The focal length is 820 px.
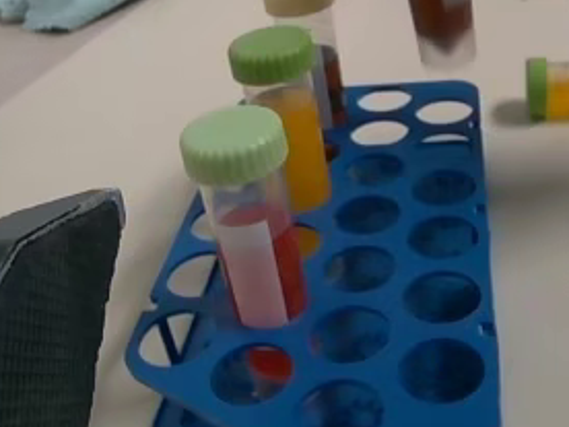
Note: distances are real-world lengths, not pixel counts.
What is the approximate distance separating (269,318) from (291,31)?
0.380 ft

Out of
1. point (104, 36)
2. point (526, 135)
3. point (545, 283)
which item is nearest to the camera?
point (545, 283)

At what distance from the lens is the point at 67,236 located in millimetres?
88

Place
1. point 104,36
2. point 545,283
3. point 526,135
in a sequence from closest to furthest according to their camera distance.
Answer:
point 545,283 < point 526,135 < point 104,36

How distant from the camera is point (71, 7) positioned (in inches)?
28.45

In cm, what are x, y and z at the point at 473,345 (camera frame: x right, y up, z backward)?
(6.1, -4.3, -26.4)

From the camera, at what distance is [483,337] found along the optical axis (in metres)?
0.266

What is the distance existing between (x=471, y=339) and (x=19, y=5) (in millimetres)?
622

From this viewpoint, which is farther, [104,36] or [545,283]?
[104,36]

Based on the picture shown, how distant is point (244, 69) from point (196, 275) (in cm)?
10.6

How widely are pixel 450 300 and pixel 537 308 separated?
2.32 inches

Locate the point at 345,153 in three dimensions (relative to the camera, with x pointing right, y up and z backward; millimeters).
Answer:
(28, 28, -378)

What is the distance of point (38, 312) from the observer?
0.259 ft

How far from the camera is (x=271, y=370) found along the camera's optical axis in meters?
0.285

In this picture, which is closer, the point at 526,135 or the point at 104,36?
the point at 526,135

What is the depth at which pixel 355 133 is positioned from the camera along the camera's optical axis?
1.357 ft

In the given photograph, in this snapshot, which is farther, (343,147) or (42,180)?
(42,180)

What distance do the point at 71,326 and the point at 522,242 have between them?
1.027ft

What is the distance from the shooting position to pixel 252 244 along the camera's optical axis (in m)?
0.270

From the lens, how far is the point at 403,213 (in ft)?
1.084

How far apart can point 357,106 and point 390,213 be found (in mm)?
90

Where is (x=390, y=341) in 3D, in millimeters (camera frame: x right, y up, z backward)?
(35, -42, -273)

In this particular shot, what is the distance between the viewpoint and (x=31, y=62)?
2.215 feet
